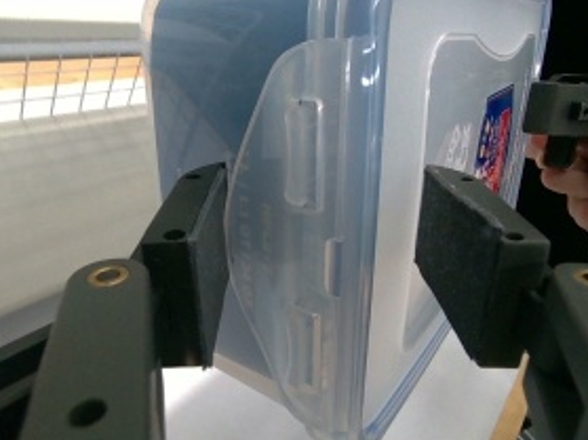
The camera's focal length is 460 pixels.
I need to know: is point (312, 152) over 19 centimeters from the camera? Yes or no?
no

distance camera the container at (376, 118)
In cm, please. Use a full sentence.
The distance between the camera and the container at (376, 118) comes out to 9.6 centimeters.

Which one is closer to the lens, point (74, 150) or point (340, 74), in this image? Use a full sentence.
Weighing point (74, 150) against point (340, 74) for camera distance, the nearer is point (340, 74).

